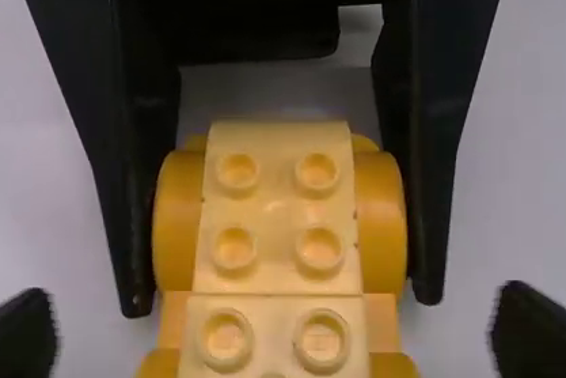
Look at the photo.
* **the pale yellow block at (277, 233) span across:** 30 millimetres
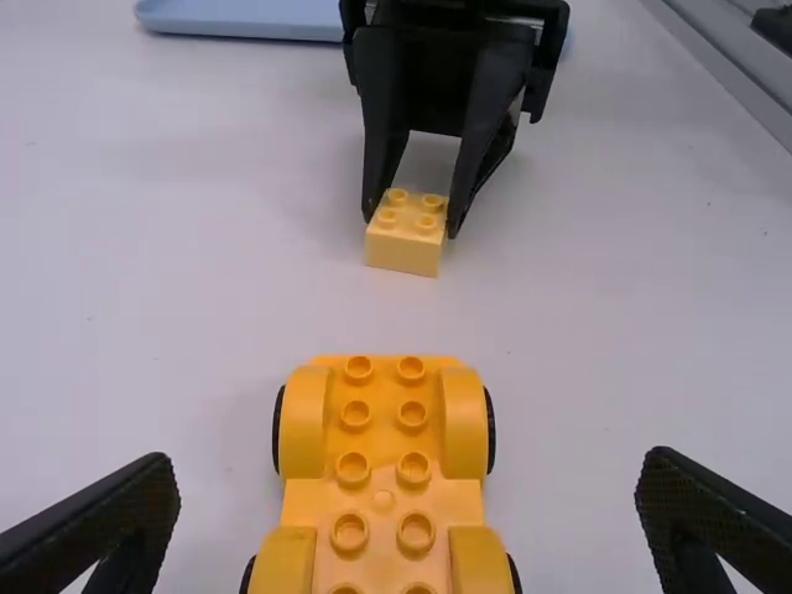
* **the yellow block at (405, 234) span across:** 32 millimetres
